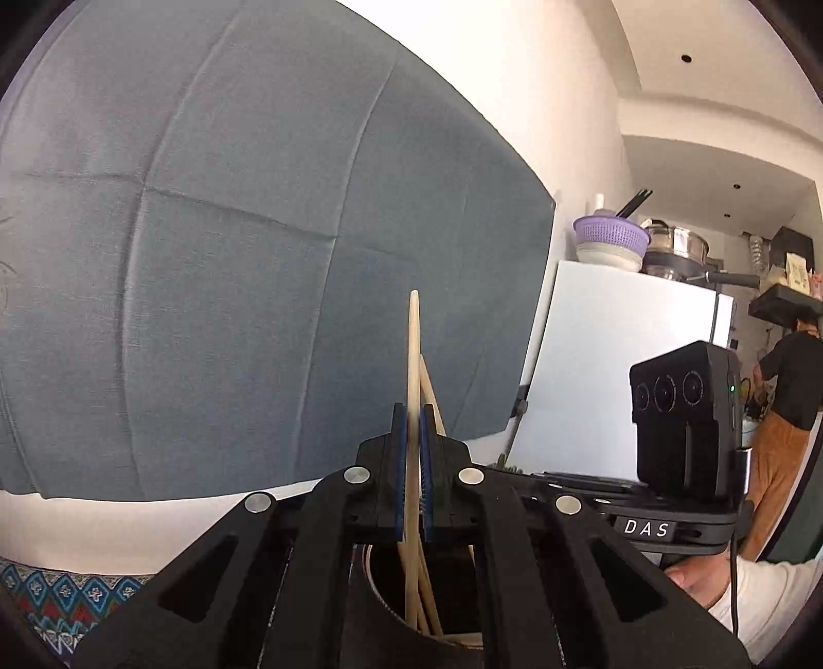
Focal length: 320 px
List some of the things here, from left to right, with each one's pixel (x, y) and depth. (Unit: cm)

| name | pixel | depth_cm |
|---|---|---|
| white refrigerator | [603, 321] | 69.5 |
| purple plastic basket | [619, 231] | 64.1 |

